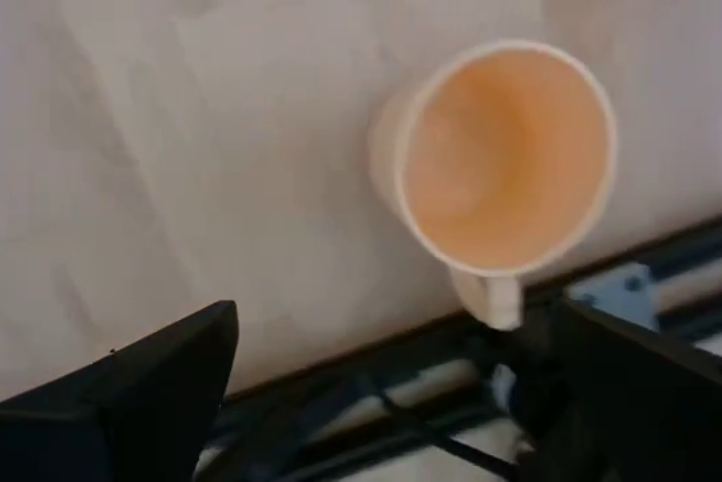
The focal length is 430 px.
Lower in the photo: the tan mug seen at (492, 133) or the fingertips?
the fingertips
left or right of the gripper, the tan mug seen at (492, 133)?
right
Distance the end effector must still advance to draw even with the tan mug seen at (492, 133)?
approximately 0.154 m
